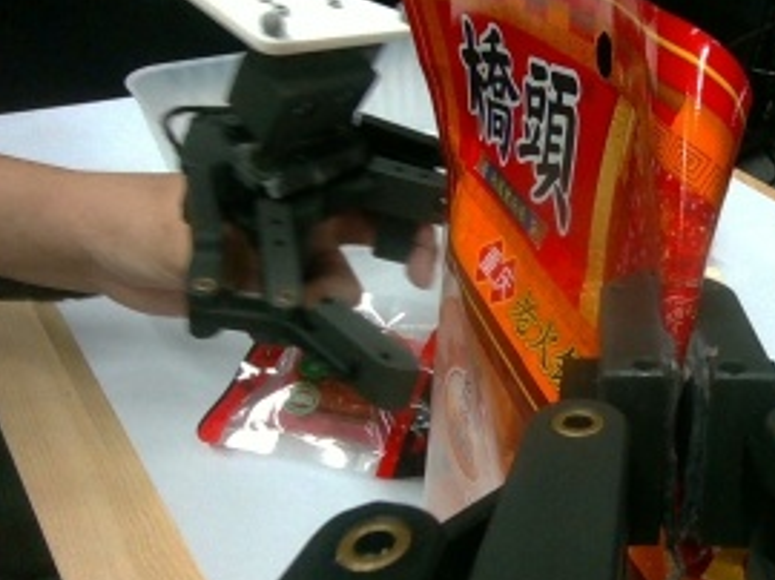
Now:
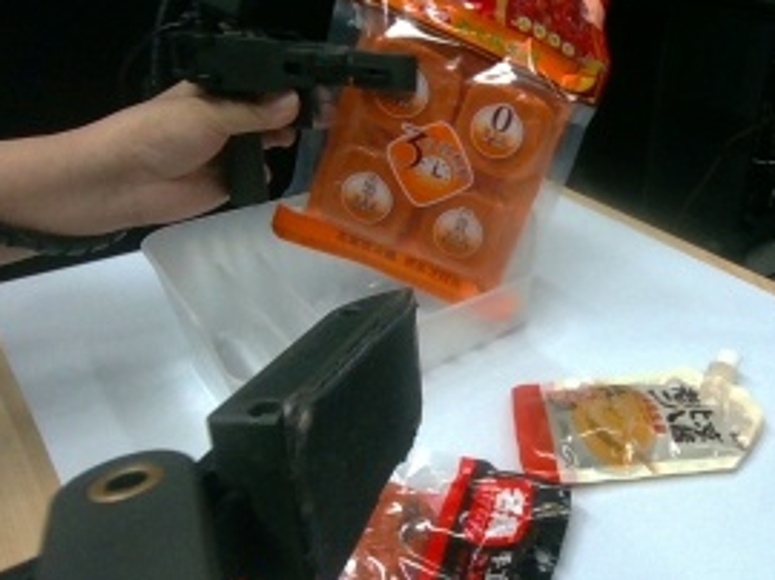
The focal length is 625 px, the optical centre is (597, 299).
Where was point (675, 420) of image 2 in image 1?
hidden
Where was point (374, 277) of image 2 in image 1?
hidden
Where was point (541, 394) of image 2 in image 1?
hidden
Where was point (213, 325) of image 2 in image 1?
hidden
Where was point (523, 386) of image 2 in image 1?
hidden
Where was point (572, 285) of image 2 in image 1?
hidden
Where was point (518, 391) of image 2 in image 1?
hidden
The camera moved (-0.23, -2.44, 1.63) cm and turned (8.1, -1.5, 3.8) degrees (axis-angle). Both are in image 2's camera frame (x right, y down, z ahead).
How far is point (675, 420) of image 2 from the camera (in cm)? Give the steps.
Same point in image 1: hidden, so can't triangulate
Estimated depth ≈ 39.5 cm
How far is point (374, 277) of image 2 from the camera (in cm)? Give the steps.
Same point in image 1: hidden, so can't triangulate
Estimated depth ≈ 53.3 cm
